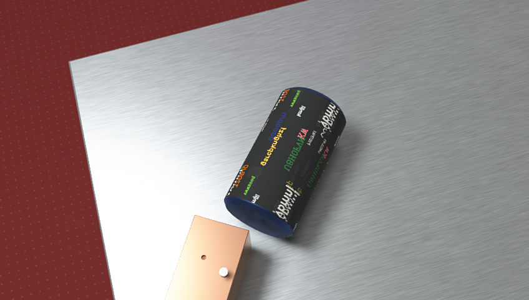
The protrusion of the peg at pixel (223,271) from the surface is 0.7 centimetres.
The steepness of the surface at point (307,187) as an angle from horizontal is 62°.
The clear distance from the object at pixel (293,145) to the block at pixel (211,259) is 1.4 centimetres.
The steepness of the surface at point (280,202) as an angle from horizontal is 27°.
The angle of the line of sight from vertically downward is 23°.
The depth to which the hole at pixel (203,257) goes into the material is 0.4 centimetres.
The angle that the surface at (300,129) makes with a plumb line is 84°.
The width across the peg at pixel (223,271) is 0.7 centimetres.
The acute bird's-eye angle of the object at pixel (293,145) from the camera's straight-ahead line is 28°.
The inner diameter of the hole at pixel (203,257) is 0.4 centimetres.
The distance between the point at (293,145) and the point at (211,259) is 11.5 centimetres.
